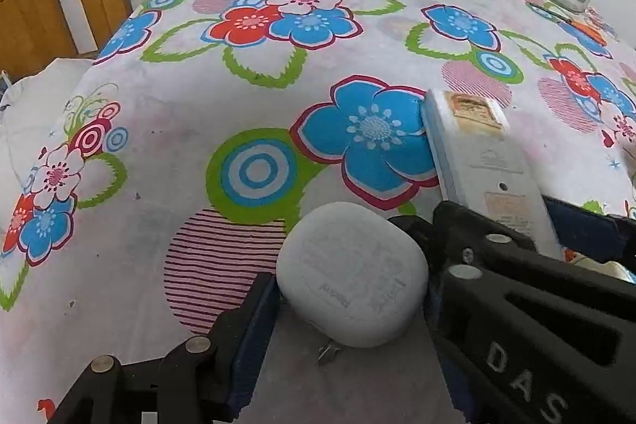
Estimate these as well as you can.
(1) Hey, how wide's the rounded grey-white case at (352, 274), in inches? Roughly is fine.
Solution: 2 in
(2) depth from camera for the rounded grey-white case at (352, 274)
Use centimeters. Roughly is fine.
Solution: 11 cm
